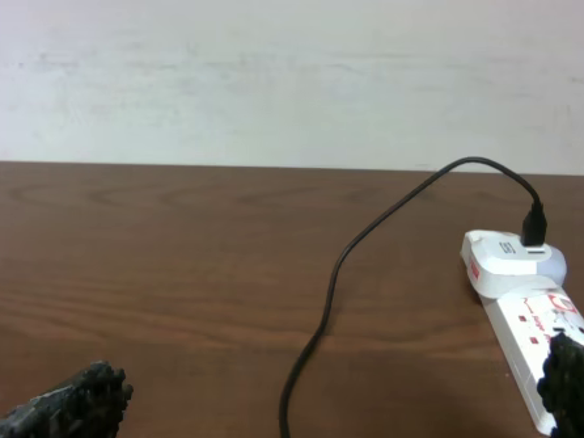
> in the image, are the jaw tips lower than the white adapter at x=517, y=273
Yes.
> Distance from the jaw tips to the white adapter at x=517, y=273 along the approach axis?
Estimated 8 inches.
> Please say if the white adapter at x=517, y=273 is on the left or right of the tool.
Easy: right.
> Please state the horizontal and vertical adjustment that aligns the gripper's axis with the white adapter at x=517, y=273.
Move 6 inches to the right and 4 inches down.
